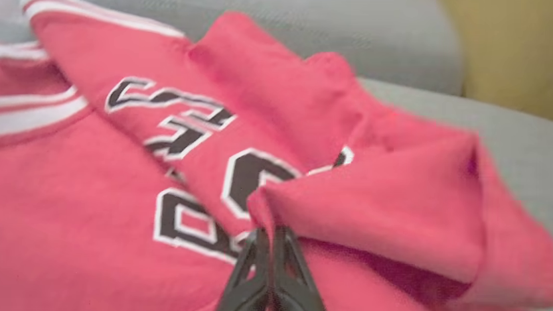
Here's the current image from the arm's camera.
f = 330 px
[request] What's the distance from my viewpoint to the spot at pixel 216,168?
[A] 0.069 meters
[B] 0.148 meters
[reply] B
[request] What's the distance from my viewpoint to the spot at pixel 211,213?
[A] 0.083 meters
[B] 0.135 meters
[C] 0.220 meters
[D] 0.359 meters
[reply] B
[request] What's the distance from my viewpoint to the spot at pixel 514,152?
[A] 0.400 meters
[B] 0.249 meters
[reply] B
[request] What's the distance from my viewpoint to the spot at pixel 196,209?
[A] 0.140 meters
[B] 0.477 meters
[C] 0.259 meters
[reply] A
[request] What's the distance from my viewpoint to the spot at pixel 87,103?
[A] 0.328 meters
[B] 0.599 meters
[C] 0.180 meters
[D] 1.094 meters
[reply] C
